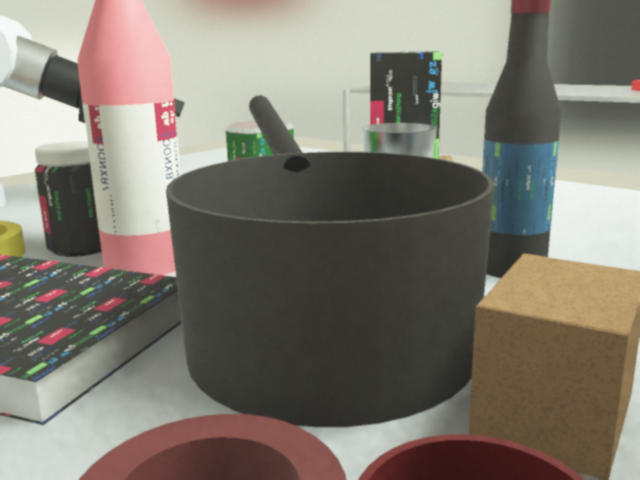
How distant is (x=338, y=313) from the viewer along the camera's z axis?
32.4 centimetres

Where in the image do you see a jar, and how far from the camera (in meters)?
(67, 198), 0.605 meters

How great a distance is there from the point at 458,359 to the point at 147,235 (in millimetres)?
306

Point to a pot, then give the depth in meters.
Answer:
(329, 283), 0.319 meters

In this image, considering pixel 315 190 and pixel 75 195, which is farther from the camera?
pixel 75 195

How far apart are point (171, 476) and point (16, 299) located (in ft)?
0.740

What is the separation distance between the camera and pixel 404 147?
673mm

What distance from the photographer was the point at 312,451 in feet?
0.944

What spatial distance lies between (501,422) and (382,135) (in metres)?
0.406

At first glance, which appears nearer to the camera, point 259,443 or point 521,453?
point 521,453

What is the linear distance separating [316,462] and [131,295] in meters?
0.229

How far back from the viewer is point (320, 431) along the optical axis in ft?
1.126

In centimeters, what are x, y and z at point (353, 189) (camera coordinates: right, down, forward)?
(2.6, -3.9, 50.2)

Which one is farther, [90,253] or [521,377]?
[90,253]

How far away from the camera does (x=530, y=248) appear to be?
537 millimetres

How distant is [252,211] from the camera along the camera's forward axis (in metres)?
0.489

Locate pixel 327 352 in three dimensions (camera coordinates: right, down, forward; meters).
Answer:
(0.004, 0.058, 0.332)

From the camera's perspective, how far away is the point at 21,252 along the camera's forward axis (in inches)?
24.91

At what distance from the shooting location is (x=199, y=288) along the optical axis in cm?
35.5
